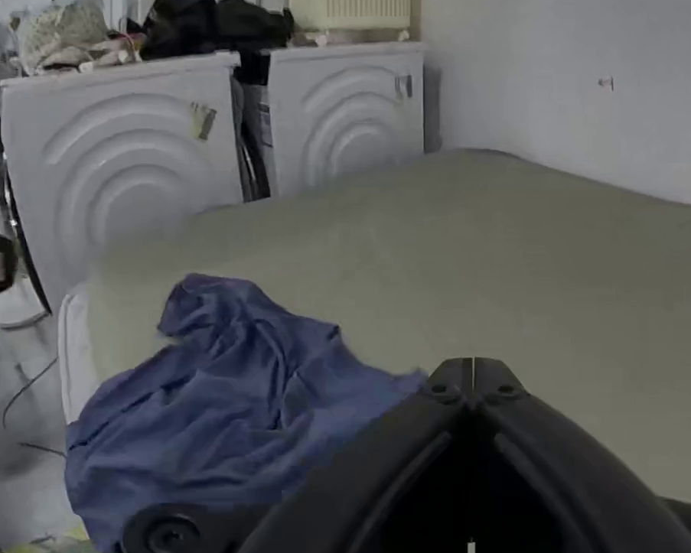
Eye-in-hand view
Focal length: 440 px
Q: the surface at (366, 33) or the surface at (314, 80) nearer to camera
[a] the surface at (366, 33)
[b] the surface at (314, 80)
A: [b]
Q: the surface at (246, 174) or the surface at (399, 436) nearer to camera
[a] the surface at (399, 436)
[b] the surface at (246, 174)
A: [a]
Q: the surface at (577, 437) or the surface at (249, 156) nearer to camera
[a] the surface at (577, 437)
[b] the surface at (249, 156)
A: [a]
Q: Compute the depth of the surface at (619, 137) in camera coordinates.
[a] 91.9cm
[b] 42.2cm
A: [a]
